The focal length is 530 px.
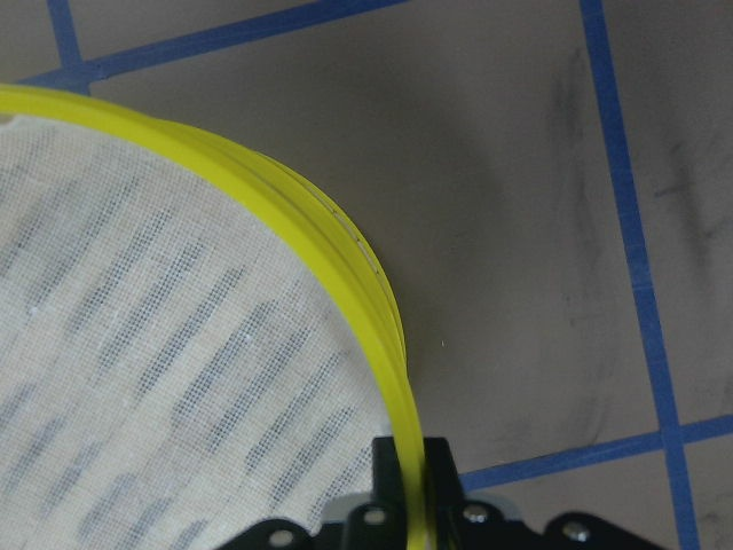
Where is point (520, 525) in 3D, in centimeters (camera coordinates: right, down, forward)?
(3.1, 5.4, 11.2)

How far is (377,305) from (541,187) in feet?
0.472

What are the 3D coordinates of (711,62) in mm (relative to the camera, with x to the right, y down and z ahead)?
(156, -97, 243)

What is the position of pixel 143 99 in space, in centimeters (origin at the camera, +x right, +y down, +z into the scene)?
(-10.8, -8.1, 24.9)

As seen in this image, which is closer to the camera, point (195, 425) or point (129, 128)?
point (129, 128)

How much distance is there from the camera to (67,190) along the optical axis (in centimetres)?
15.7

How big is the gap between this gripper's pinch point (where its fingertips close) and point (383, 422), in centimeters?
1.6

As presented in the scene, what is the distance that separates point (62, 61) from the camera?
0.248 m

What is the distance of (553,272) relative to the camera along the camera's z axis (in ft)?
0.835

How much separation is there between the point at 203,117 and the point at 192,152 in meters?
0.137

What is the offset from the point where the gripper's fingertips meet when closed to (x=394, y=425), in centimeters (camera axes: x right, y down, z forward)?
(-0.5, -2.0, -2.4)

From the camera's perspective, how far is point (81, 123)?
0.126 metres

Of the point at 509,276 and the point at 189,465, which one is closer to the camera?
the point at 189,465

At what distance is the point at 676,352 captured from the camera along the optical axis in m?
0.257

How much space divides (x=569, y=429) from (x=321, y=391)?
15.4 cm

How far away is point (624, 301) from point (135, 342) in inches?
8.48

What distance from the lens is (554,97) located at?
246 mm

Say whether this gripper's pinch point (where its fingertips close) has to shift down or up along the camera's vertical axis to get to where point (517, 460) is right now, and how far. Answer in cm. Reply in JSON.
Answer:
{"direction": "down", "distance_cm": 3.4}

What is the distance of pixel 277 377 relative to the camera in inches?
6.62

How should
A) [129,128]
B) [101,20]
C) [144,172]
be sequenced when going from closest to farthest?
[129,128] < [144,172] < [101,20]

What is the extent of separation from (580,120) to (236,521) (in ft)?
0.724

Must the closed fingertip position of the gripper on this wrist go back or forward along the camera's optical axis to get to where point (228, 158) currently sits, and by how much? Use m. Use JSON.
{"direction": "back", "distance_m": 0.031}

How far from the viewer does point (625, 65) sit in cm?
24.4

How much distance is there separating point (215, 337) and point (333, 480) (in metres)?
0.059

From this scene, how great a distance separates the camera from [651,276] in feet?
0.833

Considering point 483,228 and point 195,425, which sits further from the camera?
point 483,228

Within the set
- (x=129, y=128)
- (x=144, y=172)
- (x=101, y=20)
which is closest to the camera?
(x=129, y=128)
